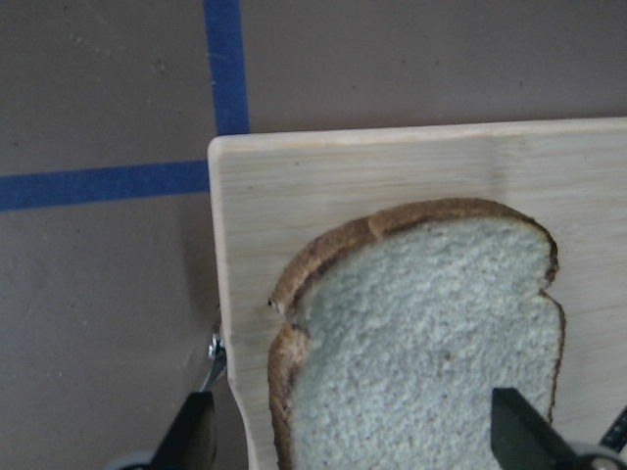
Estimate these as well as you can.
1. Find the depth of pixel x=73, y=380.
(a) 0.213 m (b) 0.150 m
(b) 0.150 m
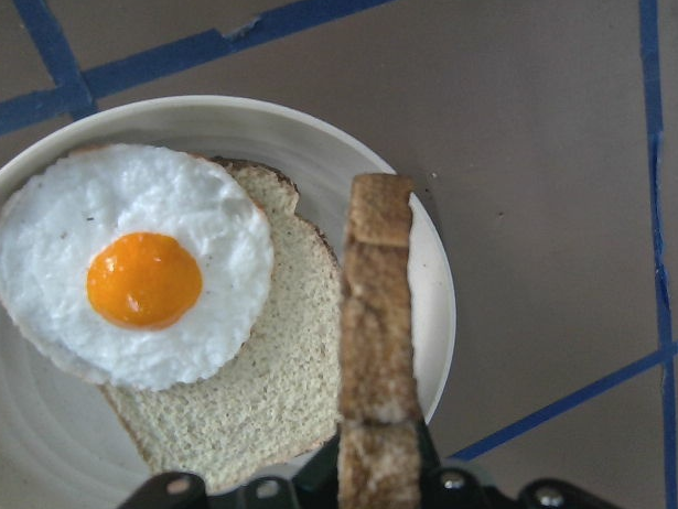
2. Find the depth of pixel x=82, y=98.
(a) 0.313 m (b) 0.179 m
(b) 0.179 m
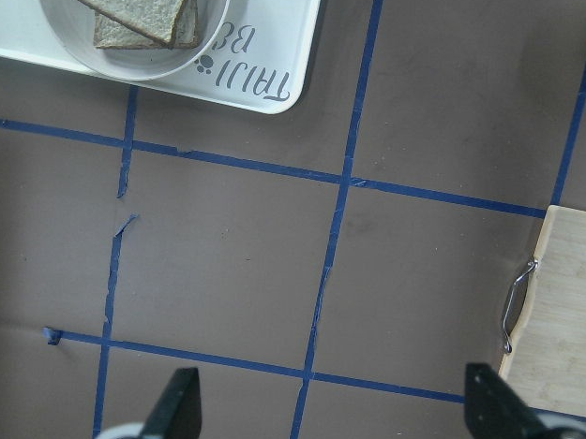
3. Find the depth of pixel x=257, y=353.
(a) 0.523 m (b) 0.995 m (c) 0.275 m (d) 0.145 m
(a) 0.523 m
